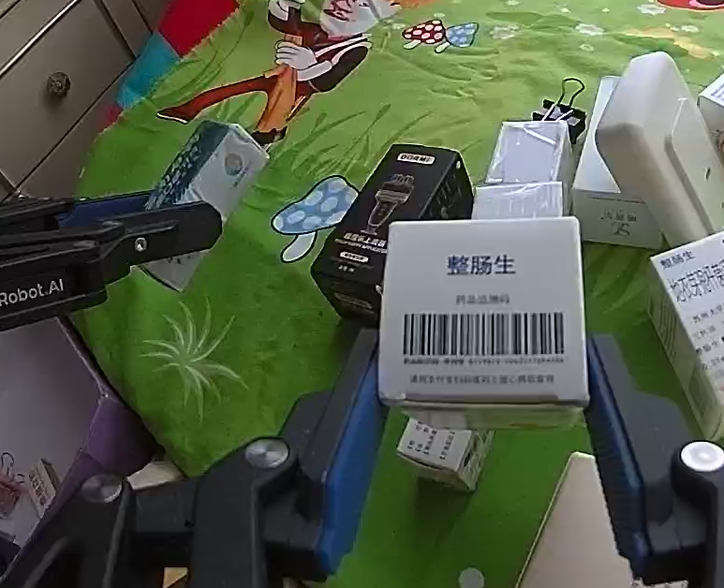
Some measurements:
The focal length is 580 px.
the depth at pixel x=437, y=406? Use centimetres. 10.1 centimetres
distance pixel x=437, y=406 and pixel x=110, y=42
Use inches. 24.6 inches
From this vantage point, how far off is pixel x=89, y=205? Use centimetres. 22.8 centimetres
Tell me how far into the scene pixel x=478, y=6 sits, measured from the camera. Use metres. 0.410 metres
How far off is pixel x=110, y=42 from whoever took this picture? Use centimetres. 56.3 centimetres
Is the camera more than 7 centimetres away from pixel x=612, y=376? Yep
